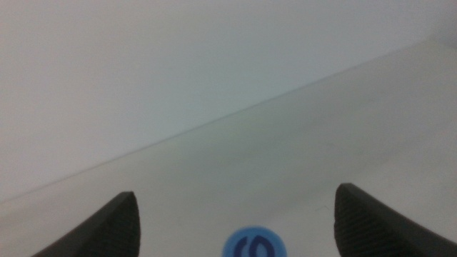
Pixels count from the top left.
Tell me how much farther the gripper must advance to line up with the blue cap at column 254, row 245. Use centimetres.
About 18.8 centimetres.
For alignment with the blue cap at column 254, row 245, how should the TCP move sideways and vertically in the tool frame (centimetres)?
2.5 centimetres to the right and 17.6 centimetres down to line up with the blue cap at column 254, row 245.
